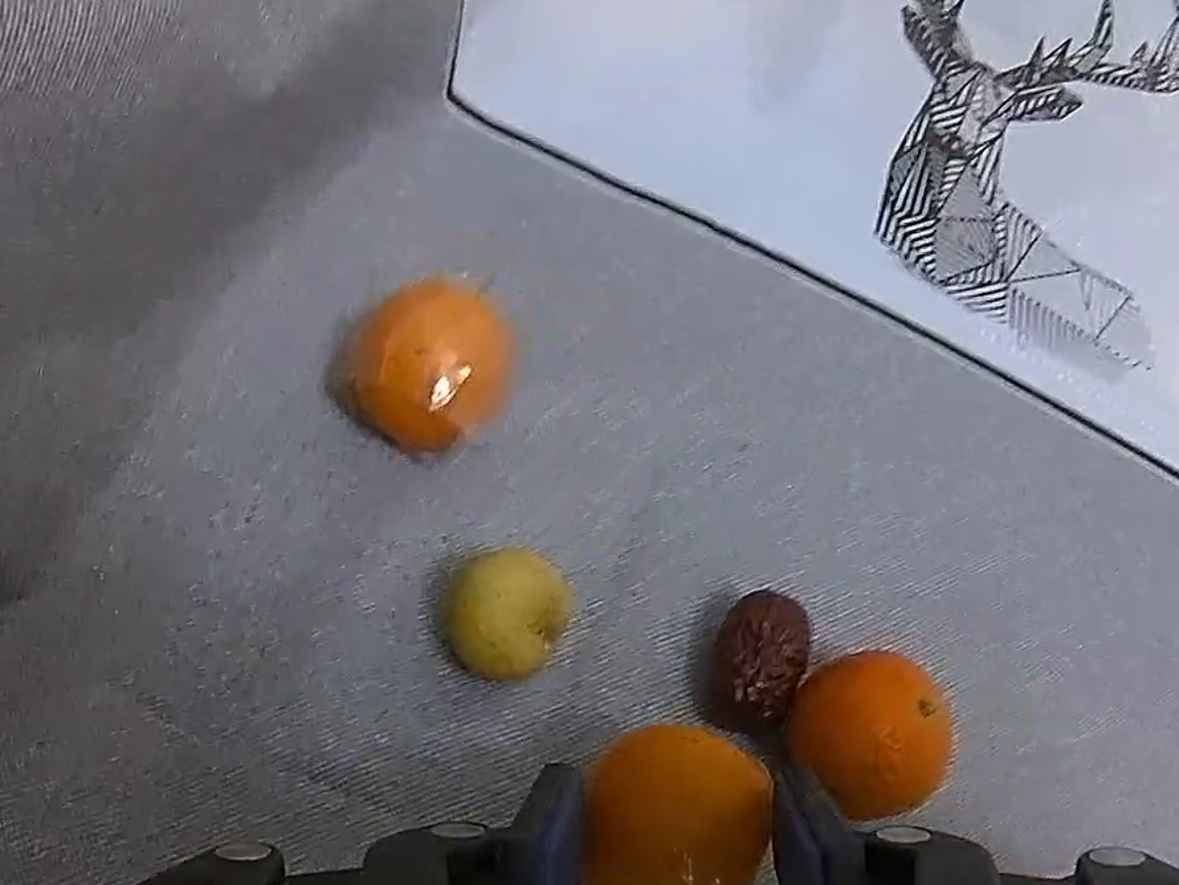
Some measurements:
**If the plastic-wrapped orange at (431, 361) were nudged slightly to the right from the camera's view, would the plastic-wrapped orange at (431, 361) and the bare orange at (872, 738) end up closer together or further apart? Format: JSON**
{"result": "closer together"}

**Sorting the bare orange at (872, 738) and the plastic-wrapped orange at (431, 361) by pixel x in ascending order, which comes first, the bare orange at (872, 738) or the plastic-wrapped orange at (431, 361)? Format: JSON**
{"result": "the plastic-wrapped orange"}

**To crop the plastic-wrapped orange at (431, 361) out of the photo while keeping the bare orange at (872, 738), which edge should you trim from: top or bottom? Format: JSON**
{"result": "top"}

